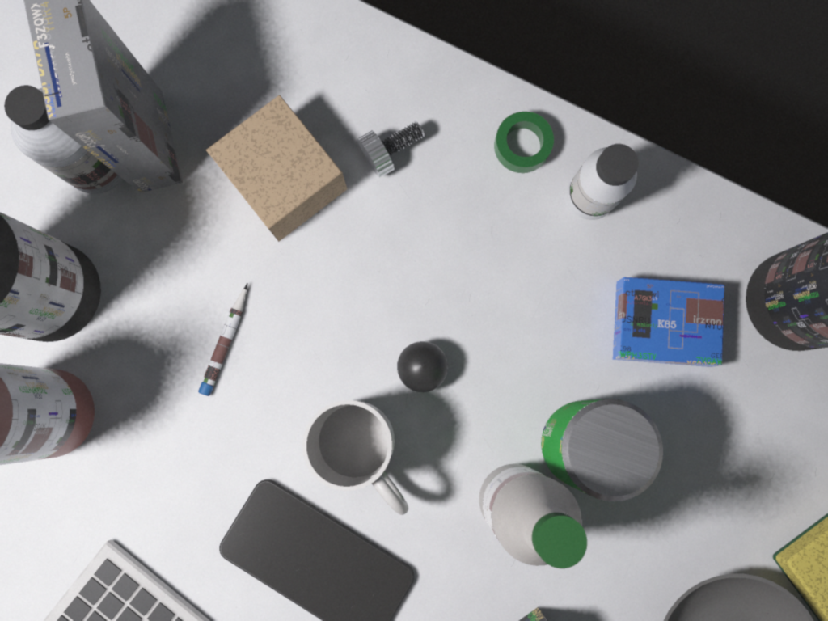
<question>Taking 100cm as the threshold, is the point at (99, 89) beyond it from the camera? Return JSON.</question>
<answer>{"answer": false}</answer>
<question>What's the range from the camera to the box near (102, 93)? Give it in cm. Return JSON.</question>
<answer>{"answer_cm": 56.3}</answer>
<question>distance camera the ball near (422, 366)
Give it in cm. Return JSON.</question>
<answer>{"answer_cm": 69.1}</answer>
